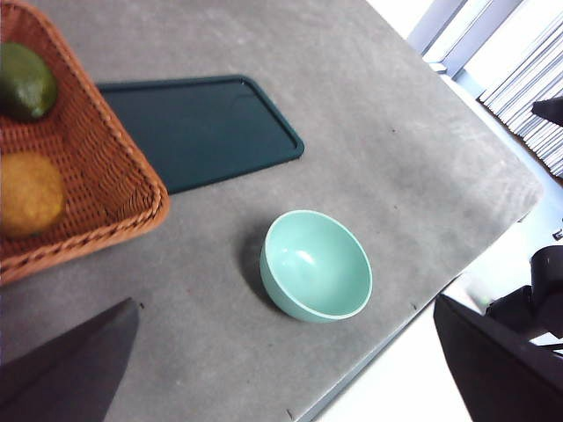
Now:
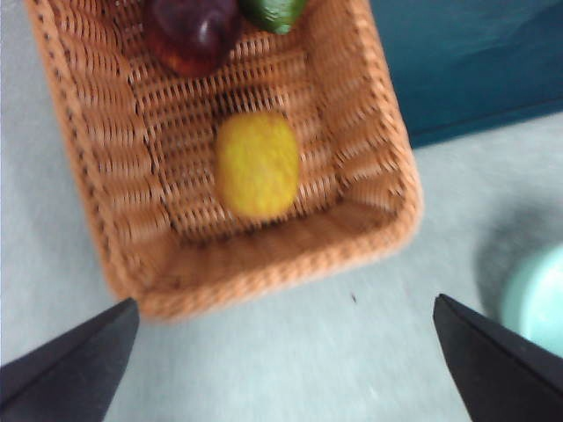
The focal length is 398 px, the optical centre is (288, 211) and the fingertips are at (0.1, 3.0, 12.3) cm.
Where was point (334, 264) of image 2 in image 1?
[102, 238]
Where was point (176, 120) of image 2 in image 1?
out of view
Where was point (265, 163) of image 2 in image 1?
[29, 178]
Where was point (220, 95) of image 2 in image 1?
out of view
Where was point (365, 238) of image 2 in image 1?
[128, 221]
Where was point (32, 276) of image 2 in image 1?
out of view
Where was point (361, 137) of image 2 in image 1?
[114, 169]
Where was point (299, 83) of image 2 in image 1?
[59, 154]
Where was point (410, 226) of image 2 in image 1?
[163, 210]
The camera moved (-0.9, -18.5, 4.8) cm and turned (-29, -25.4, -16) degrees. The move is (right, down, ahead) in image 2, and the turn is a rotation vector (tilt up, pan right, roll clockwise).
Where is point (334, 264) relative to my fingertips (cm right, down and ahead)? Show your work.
In image 1: (102, 238)
Lens distortion: small
Corrected for the turn = (102, 238) rotated by (29, 25.4, 16) degrees = (311, 1)
Shift in y = 1 - 264 = -263 px
Pixels from centre = 1 - 211 = -210 px
Depth = (focal length · move down - pixels from centre · move ahead) / shift = (398 · (-18.5) - (-210) · 4.8) / (-263) = (-7363 - (-1008)) / (-263) = -6355 / (-263) = 24.2 cm
Right of the camera = (x - centre x) · depth / focal length = (334 - 288) · 24.2 / 398 = 2.8 cm
Down from the camera = (y - centre y) · depth / focal length = (264 - 211) · 24.2 / 398 = 3.2 cm
From the fingertips = (right, down, depth) - fingertips = (2.8, 3.2, 24.2) - (0.1, 3.0, 12.3) = (2.7, 0.2, 11.9) cm
If I closed now, would that point be between the fingertips? no
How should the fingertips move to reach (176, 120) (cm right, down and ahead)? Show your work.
In image 1: out of view, so can't triangulate
Depth by eye ≈ 28.8 cm
Right of the camera = (x - centre x) · depth / focal length = (176 - 288) · 28.8 / 398 = -8.1 cm
Down from the camera = (y - centre y) · depth / focal length = (120 - 211) · 28.8 / 398 = -6.6 cm
From the fingertips = (right, down, depth) - fingertips = (-8.1, -6.6, 28.8) - (0.1, 3.0, 12.3) = (-8.2, -9.6, 16.5) cm
If I closed now, would that point be between the fingertips? no
